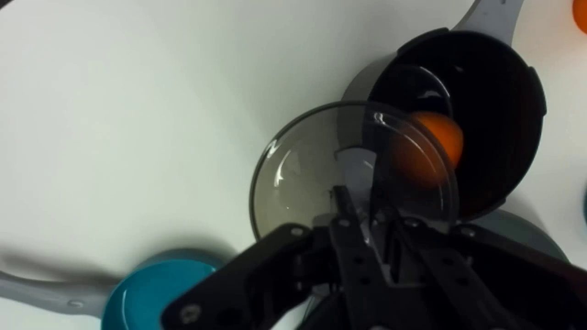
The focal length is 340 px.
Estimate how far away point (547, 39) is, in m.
0.28
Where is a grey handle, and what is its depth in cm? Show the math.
Location: (66, 298)
Edge pixels: (52, 310), (56, 282)
Size in the image = sqrt((56 - 52)^2 + (310 - 282)^2) = 28 px
True size: about 2.2 cm
Depth = focal length * true size / size in the image = 340 * 2.2 / 28 = 26.7 cm
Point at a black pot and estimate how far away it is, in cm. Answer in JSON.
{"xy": [455, 74], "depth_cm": 24.6}
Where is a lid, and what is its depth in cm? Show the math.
Location: (392, 171)
Edge pixels: (254, 172), (449, 162)
Size in the image = sqrt((449 - 254)^2 + (172 - 162)^2) = 195 px
True size: about 10.1 cm
Depth = focal length * true size / size in the image = 340 * 10.1 / 195 = 17.6 cm
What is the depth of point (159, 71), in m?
0.25
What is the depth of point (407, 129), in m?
0.17
